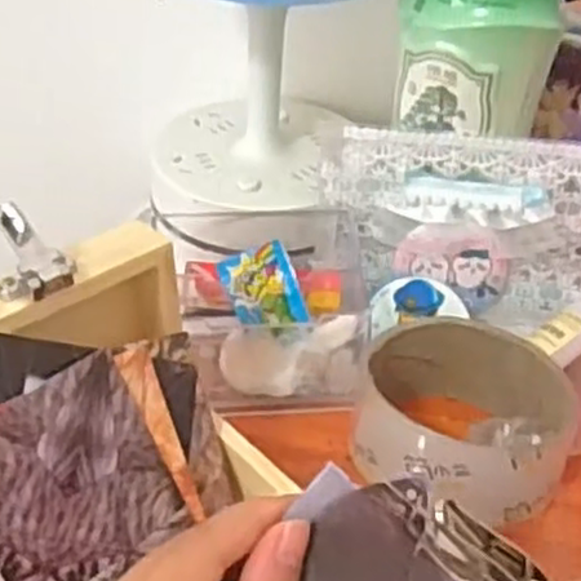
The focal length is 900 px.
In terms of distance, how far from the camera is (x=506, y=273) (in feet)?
1.54

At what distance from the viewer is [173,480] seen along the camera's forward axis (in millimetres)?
344

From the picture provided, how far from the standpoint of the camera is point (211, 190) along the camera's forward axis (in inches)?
18.71

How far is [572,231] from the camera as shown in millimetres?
459

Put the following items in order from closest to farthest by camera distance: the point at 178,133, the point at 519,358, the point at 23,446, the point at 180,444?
the point at 23,446
the point at 180,444
the point at 519,358
the point at 178,133

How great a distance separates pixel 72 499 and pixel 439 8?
0.28 metres

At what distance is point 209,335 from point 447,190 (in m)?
0.14

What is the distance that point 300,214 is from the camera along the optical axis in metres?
0.47

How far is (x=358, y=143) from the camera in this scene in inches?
17.63

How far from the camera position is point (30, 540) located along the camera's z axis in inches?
12.13

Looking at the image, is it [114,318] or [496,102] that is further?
[496,102]

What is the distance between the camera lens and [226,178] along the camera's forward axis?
0.48m

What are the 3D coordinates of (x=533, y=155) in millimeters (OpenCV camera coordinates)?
(119, -66, 442)

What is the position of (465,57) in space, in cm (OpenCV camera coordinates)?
(8.2, -11.0, 42.6)

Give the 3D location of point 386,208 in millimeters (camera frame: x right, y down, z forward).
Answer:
(49, -42, 464)

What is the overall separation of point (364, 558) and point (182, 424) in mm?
112

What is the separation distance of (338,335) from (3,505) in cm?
19.5

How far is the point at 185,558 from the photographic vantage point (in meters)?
0.24

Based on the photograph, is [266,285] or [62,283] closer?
[62,283]

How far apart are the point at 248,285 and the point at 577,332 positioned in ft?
0.54

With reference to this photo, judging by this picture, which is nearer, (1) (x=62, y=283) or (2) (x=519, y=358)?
(1) (x=62, y=283)

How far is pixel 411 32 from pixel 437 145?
0.181ft

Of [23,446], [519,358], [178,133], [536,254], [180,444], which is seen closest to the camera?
[23,446]
